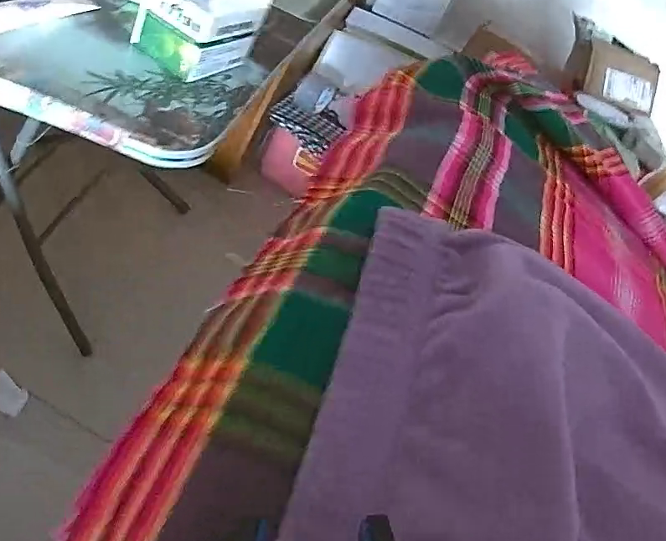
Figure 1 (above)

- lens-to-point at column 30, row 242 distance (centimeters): 74.2
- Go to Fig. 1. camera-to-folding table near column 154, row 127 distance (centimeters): 40.3
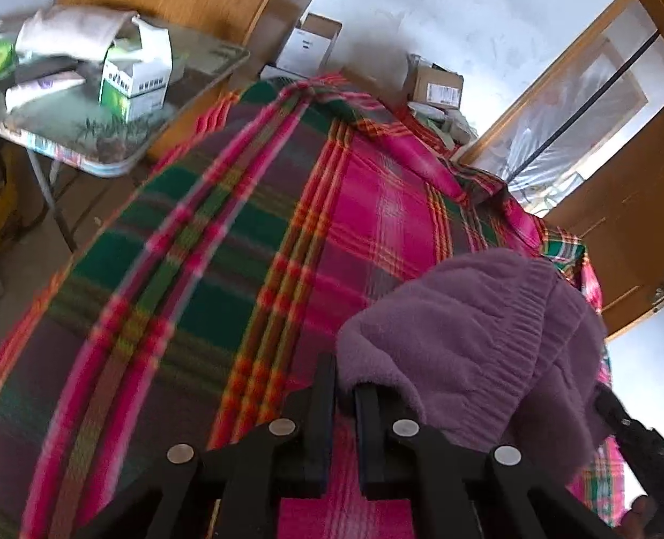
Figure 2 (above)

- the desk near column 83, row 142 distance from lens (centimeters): 33.6
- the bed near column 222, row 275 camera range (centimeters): 20.3
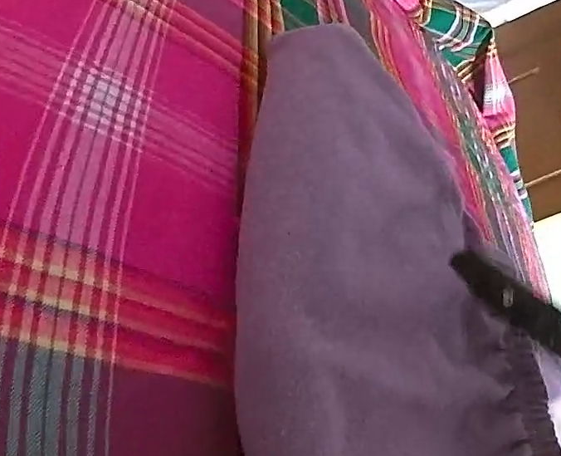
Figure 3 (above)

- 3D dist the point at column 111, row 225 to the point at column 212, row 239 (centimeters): 3.8
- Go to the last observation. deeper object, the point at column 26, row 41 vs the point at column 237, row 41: point at column 237, row 41
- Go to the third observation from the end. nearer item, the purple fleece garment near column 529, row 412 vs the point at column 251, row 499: point at column 251, row 499
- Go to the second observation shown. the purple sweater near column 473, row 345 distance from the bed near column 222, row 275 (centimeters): 15.3
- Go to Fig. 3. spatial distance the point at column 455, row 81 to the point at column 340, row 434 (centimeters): 64.7
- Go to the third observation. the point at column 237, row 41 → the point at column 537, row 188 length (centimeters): 153.3
